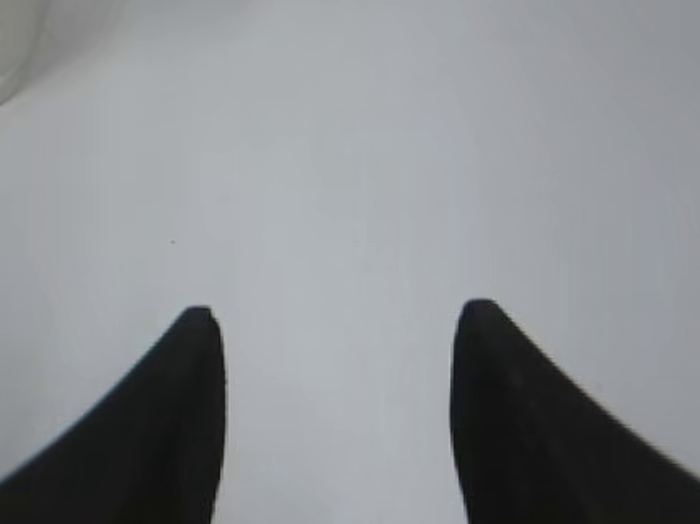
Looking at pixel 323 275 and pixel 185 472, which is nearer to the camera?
pixel 185 472

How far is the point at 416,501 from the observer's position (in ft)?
1.089

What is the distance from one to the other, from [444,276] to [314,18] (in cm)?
21.1

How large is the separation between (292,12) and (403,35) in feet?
0.249

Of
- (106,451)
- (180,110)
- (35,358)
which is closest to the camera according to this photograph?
(106,451)

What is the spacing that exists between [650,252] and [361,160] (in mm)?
155

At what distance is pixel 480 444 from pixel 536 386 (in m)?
0.015

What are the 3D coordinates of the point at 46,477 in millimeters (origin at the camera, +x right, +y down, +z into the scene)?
(-29, 20, 78)

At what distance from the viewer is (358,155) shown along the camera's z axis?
1.434 ft

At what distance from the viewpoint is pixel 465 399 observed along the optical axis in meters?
0.111

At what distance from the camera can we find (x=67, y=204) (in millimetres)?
424

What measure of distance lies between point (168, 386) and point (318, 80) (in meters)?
0.398

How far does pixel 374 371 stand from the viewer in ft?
1.195

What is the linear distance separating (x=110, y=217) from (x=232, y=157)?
0.073 m

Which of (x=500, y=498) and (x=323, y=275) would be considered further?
(x=323, y=275)

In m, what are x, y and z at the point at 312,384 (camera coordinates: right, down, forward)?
(-0.017, 0.054, 0.362)

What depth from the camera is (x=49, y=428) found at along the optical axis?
0.355 meters

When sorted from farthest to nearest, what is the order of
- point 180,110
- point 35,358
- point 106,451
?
point 180,110 > point 35,358 > point 106,451

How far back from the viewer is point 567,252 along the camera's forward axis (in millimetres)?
396

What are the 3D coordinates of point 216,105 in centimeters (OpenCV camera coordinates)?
(-7.8, -9.2, 46.3)

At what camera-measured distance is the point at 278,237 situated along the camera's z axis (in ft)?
1.338

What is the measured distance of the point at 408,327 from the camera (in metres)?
0.376

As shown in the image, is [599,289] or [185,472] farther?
[599,289]
